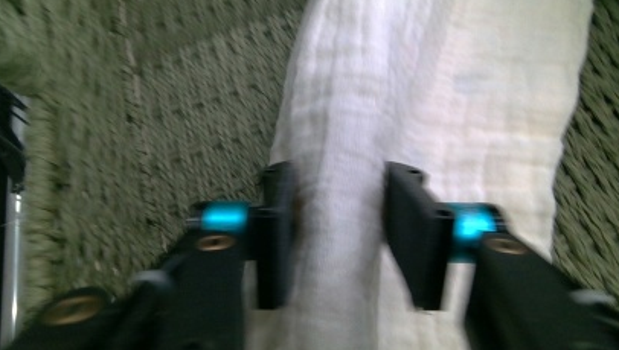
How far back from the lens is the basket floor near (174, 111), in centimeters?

About 16.6 cm

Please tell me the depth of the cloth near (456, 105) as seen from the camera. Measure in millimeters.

About 142 mm

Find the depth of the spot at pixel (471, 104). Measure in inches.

About 5.8 in

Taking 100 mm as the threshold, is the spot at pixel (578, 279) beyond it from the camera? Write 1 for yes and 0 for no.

1

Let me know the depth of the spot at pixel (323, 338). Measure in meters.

About 0.084 m

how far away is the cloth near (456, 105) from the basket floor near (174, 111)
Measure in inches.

About 5.3 in

